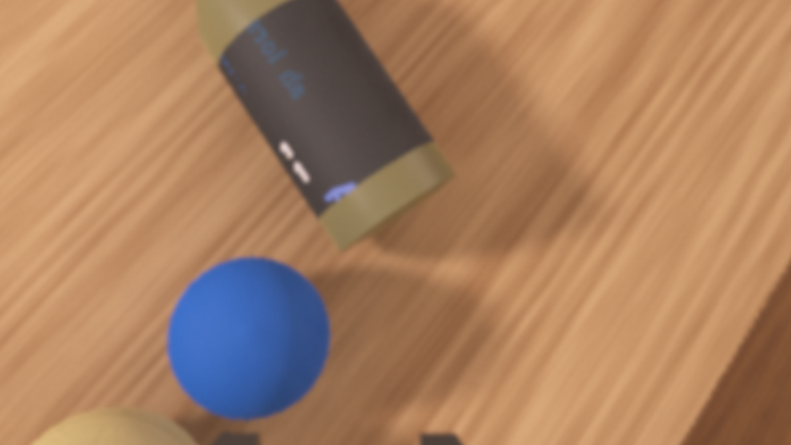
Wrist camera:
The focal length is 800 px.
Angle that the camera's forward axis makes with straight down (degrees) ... 15
